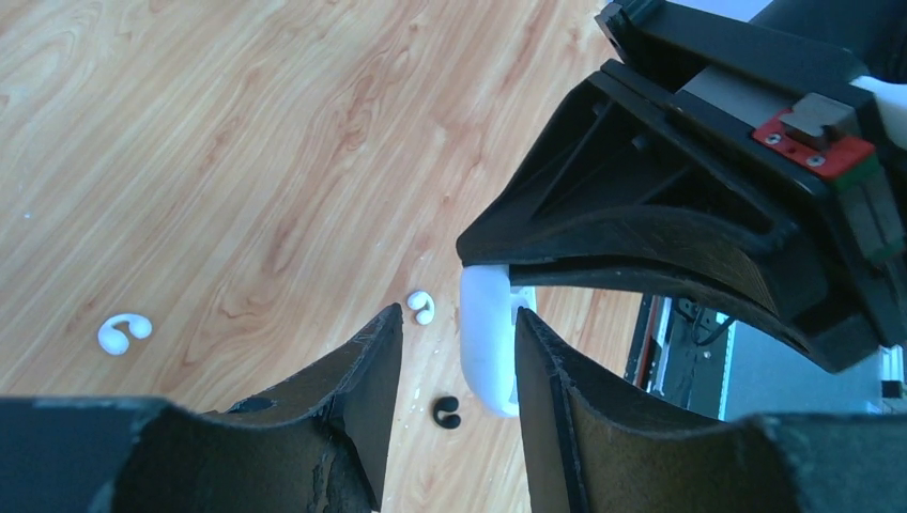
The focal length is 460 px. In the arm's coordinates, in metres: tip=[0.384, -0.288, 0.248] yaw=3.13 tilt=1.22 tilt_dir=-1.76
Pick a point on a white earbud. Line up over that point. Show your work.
White earbud: at (111, 337)
Where the gripper would land: (323, 362)
Offset right in the picture ≈ -0.134 m
Offset up in the picture ≈ 0.009 m
Picture right, in the arm's axes = (cos(yaw), sin(yaw)) = (cos(3.13), sin(3.13)) = (-1.000, 0.012)
Picture up, in the arm's axes = (-sin(yaw), cos(yaw)) = (-0.012, -1.000)
Move = offset right × picture right + offset up × picture up = -0.134 × (-1.000, 0.012) + 0.009 × (-0.012, -1.000) = (0.134, -0.011) m
Goal = tip + move = (0.384, -0.288) + (0.134, -0.011) = (0.518, -0.299) m
Length of the move = √(0.134² + (-0.011)²) = 0.134 m
Lined up already (within 0.02 m)? 0.134 ≥ 0.02, so no
